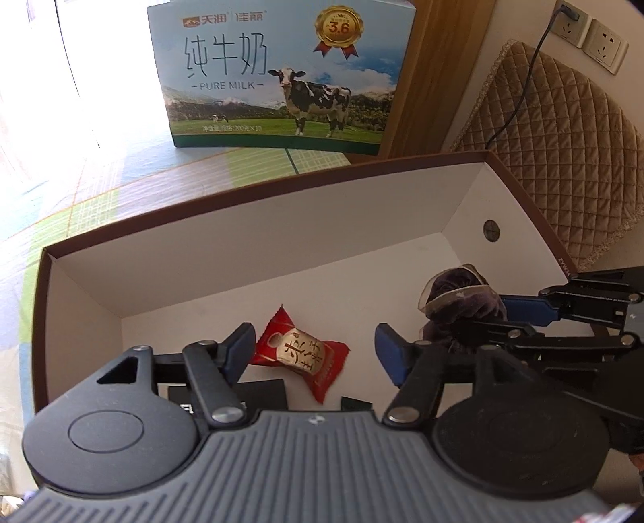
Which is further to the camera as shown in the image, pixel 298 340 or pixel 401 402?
pixel 298 340

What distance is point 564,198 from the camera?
1.378 ft

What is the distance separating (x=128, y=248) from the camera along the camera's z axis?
0.163 m

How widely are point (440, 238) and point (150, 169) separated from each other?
1.191 ft

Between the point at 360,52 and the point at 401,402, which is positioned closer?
the point at 401,402

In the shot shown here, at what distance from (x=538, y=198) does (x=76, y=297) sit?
2.336ft

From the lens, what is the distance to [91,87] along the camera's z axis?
49.7 cm

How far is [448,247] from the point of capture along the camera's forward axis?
0.299 metres

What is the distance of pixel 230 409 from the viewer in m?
0.063

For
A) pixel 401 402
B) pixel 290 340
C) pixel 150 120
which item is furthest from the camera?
pixel 150 120

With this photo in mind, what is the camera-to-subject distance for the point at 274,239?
8.40 inches

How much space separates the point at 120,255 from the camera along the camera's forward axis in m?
0.164

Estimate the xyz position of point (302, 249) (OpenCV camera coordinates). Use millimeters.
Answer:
(-11, -5, 239)

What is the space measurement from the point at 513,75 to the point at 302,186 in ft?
1.859

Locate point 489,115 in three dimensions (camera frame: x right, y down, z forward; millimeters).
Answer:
(372, -301, 514)

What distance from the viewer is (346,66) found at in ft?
0.882

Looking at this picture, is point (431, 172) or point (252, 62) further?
point (252, 62)

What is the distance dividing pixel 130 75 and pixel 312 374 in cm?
73.3

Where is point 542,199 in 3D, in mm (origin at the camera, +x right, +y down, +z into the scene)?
(456, -113, 470)

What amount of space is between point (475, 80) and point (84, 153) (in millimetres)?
831

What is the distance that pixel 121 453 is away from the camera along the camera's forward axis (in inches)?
1.60

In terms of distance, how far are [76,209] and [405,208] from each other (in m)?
0.388

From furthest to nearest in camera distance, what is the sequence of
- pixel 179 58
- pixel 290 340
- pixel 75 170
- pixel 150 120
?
pixel 150 120, pixel 75 170, pixel 179 58, pixel 290 340
